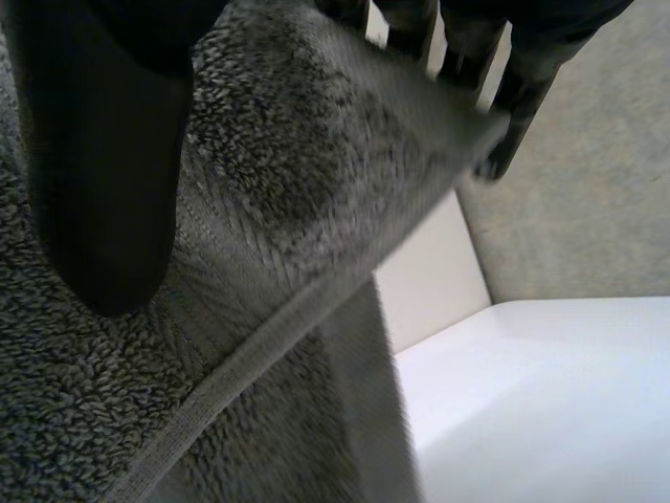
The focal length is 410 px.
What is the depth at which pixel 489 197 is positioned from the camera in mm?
739

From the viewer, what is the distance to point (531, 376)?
0.43m

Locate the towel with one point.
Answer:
(294, 189)

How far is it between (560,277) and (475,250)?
6.45 inches

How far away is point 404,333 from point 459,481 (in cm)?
38.8

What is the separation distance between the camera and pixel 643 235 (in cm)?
53.6

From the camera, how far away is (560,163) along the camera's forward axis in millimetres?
604

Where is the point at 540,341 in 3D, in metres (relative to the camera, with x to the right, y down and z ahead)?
(0.268, 0.119, 0.525)

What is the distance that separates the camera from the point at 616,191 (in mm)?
549

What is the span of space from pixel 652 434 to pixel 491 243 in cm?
50.0

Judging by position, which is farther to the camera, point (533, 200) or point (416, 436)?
point (533, 200)

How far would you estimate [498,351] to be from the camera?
53.6 cm

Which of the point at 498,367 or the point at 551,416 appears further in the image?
the point at 498,367

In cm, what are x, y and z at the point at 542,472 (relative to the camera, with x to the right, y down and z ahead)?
(14.9, 15.7, 28.7)

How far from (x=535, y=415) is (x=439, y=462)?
0.320ft

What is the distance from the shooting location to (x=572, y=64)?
1.801 ft

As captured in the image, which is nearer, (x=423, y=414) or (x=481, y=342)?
(x=423, y=414)

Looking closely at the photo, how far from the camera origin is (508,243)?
2.397 feet
